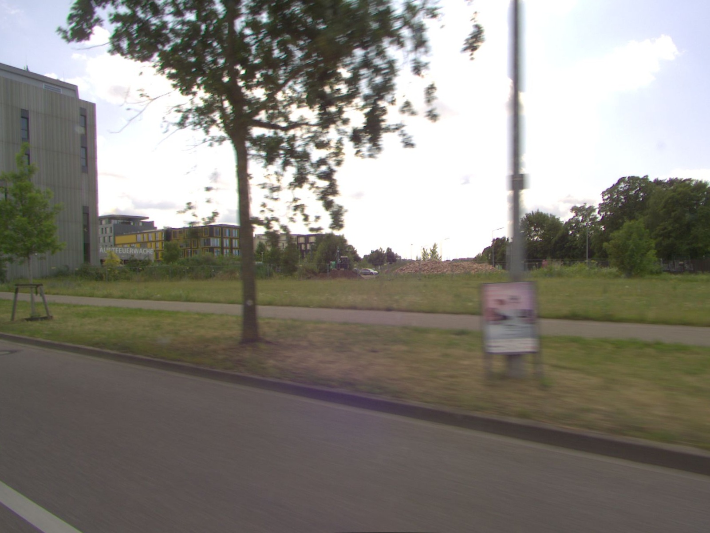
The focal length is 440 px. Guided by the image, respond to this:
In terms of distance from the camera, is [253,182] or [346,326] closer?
[253,182]

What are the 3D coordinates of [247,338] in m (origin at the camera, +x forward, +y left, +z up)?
(8.30, 2.00, -1.31)

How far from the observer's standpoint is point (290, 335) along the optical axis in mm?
9787

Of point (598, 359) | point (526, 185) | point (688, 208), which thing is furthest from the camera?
point (688, 208)

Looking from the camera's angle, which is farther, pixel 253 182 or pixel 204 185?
pixel 204 185

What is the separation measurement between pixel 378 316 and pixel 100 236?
6178 cm

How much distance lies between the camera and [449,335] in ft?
29.7

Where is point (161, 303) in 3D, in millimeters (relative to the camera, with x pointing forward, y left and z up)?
(19284, 8264, -1538)

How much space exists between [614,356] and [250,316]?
6.40 metres

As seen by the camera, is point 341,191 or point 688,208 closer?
point 341,191

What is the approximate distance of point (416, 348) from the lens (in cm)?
786

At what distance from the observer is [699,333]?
851 cm

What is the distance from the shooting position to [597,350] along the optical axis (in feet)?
23.6

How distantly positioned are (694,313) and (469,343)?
639cm

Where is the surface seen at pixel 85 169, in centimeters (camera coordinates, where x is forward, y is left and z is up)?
(6161, 3622, 1262)

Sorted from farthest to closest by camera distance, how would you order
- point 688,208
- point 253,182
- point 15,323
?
point 688,208 → point 15,323 → point 253,182

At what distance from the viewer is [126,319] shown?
14326 mm

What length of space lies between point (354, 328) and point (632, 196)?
72.2 m

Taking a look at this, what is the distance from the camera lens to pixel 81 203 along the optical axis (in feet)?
200

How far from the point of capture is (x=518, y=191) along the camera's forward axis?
5420 millimetres

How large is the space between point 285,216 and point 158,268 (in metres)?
52.8

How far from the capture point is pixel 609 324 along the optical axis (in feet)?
33.1

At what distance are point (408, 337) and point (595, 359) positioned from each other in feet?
12.0
